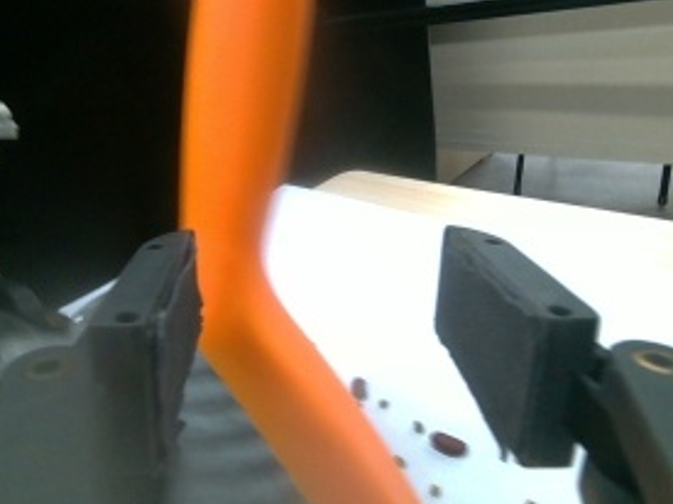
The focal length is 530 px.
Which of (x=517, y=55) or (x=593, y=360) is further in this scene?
(x=517, y=55)

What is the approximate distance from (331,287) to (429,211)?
0.549 ft

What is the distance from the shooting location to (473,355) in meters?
0.091

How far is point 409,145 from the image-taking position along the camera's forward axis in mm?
1355

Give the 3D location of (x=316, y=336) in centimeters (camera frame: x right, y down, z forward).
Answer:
(-1.5, 5.9, 37.4)

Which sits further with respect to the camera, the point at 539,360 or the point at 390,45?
the point at 390,45

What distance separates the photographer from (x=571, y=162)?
175.4 cm

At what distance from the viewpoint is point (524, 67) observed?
1.495m

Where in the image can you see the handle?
(245, 165)

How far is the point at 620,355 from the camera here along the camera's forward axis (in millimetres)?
71

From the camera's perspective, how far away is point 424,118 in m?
1.384

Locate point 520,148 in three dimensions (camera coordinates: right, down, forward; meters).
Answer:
(0.531, -0.306, 1.622)

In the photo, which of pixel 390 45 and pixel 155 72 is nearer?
pixel 155 72

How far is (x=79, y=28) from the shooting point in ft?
1.940

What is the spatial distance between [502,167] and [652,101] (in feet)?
1.656

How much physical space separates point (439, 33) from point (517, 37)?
9.71 inches

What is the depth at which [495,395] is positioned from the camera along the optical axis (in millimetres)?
85

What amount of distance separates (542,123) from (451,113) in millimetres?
286
